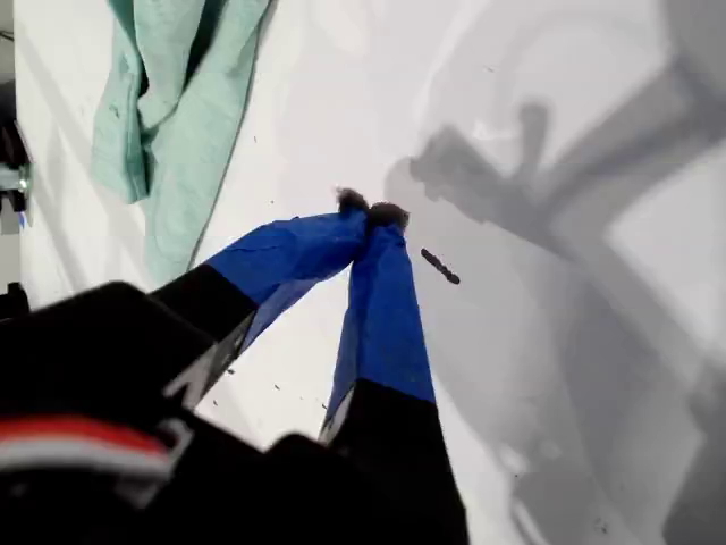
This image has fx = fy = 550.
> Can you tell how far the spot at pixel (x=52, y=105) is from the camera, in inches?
approximately 18.3 inches
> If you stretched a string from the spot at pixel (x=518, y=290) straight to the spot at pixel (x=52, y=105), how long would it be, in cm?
approximately 46.0 centimeters
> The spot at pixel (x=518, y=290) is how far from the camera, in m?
approximately 0.142 meters
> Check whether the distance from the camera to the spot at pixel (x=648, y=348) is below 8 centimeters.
no
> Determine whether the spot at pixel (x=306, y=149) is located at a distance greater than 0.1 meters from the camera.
yes
